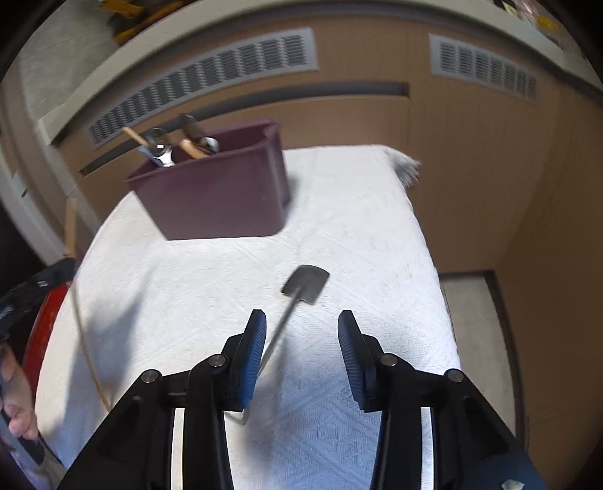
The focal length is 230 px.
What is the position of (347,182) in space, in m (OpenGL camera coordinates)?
(0.063, 0.097, -0.296)

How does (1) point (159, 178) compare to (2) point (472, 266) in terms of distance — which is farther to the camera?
(2) point (472, 266)

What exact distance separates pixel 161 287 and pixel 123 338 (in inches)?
2.97

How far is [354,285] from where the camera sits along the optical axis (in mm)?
192

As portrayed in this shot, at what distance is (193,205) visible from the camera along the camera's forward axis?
22.8 centimetres

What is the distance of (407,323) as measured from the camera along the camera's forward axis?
160 mm

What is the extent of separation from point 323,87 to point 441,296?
355mm

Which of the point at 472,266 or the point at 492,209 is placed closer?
the point at 492,209

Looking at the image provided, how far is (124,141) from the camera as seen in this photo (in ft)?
1.25

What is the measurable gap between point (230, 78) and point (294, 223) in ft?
0.97

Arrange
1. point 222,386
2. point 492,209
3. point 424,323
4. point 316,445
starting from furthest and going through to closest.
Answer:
point 492,209
point 424,323
point 316,445
point 222,386

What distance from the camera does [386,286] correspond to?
0.609ft

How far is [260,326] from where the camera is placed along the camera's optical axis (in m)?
0.10

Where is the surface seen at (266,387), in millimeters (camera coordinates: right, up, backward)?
(-24, -94, -146)

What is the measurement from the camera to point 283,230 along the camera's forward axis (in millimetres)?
252

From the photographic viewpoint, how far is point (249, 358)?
7.9 cm

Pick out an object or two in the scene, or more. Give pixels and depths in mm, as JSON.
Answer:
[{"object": "spatula", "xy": [306, 284], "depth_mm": 200}]

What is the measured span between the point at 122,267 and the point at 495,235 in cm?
83.5
